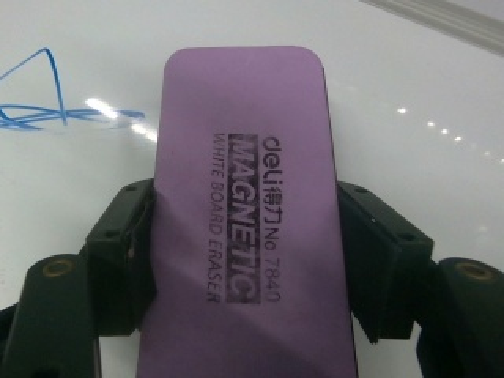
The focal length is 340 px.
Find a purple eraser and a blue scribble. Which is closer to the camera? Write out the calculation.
Purple eraser: at (248, 318), depth ≈ 7.4 cm
Blue scribble: at (37, 114), depth ≈ 13.4 cm
Compare the depths: 7.4 < 13.4
Closer: purple eraser
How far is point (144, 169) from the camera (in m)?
0.127
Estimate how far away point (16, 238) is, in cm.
11.8
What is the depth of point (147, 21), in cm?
15.1
